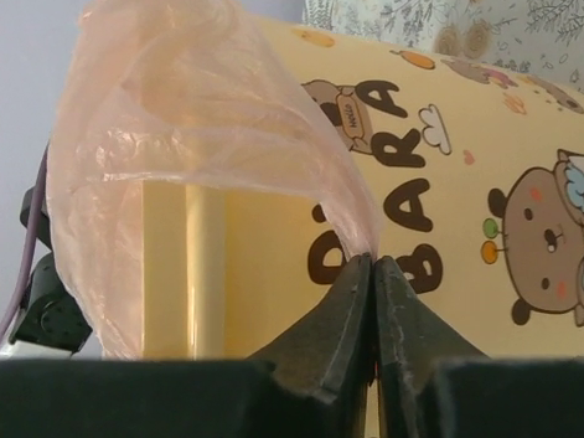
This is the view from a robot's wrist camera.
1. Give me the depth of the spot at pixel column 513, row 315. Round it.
about 19 centimeters
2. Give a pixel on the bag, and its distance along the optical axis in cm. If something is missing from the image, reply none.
column 180, row 107, 13 centimeters
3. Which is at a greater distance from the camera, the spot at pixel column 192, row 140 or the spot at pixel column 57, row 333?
the spot at pixel column 57, row 333
